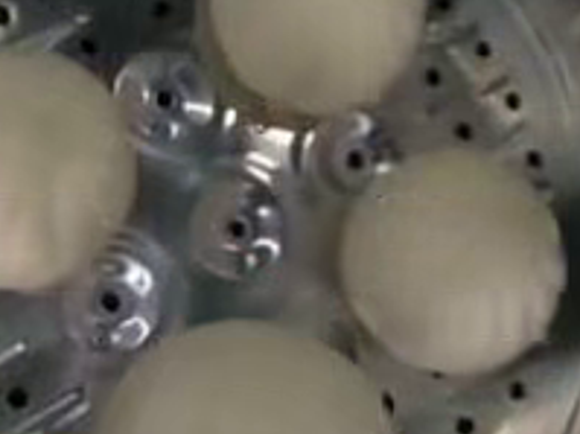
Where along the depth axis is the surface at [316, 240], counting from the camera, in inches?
13.2
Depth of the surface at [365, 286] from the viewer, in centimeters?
31.9
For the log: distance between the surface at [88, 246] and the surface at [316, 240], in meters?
0.087
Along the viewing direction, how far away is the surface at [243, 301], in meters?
0.325
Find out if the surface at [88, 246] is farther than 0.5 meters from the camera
no
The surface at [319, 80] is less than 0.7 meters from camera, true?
yes
